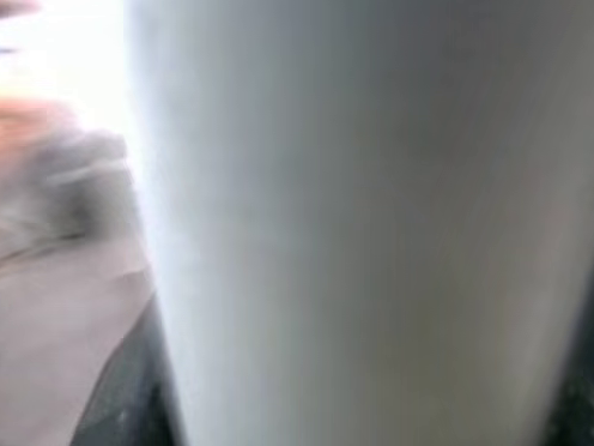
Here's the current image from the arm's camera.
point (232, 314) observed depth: 6.1 cm
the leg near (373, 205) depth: 5.2 cm
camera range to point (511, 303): 6.4 cm
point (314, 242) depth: 5.4 cm
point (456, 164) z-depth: 5.2 cm
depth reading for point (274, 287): 5.7 cm
